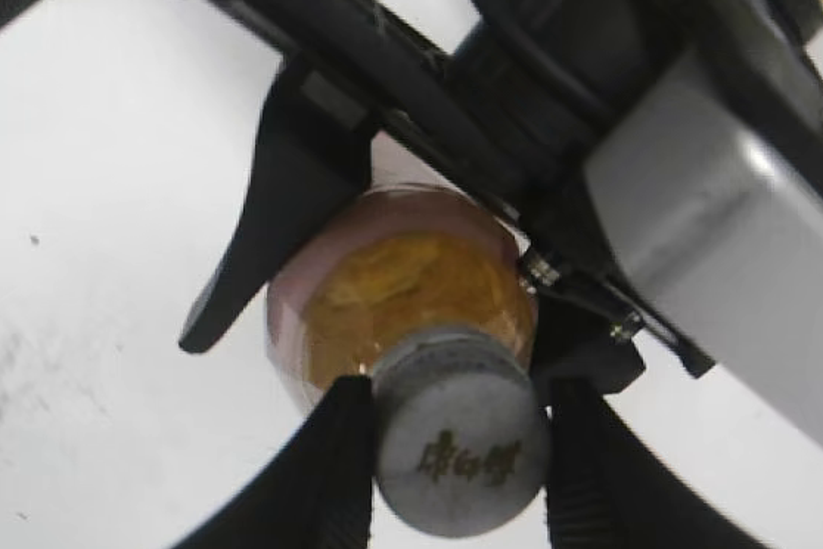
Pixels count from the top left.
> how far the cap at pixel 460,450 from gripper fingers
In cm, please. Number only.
0.6
